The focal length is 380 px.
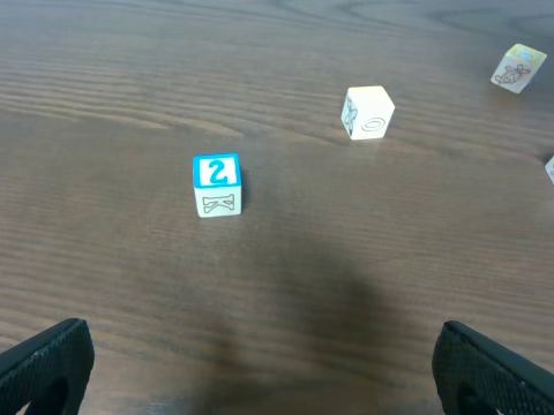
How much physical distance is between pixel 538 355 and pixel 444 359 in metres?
0.17

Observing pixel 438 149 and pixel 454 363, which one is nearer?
pixel 454 363

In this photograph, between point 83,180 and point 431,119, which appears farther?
point 431,119

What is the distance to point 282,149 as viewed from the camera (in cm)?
30.1

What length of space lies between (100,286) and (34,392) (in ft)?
0.52

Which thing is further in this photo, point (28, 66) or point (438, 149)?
point (28, 66)

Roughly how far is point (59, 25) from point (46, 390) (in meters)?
0.44

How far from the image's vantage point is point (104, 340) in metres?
0.20

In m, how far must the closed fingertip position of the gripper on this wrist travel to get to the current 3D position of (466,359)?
0.05

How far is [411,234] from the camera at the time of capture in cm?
25.9

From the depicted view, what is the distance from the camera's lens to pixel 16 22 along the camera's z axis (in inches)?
15.64

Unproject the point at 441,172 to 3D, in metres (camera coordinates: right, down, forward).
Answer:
(0.128, -0.028, 0.297)

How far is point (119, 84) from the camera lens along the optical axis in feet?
1.11

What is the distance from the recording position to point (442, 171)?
29.8 centimetres

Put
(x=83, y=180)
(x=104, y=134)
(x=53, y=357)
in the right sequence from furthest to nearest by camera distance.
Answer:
(x=104, y=134)
(x=83, y=180)
(x=53, y=357)

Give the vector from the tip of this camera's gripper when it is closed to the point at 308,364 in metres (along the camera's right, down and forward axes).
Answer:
(0.022, 0.050, 0.106)

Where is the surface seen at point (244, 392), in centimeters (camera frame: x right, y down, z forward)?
(-1.7, 9.5, 19.0)

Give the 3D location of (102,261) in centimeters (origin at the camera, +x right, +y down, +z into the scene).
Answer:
(-10.9, 3.3, 22.9)

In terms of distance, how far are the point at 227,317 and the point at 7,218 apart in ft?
0.54

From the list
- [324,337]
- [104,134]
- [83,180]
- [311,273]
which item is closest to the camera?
[324,337]

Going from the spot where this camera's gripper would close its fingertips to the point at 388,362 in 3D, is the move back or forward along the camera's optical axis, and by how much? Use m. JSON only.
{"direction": "forward", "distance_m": 0.110}

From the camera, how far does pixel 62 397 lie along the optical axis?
8.2 cm

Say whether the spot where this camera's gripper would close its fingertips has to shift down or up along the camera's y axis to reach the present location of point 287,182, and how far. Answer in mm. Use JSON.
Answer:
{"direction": "up", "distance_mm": 52}

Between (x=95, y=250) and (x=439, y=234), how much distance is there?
0.23 m

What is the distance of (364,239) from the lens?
25.3 cm

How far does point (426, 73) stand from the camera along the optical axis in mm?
382

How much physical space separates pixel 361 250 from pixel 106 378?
0.17 meters
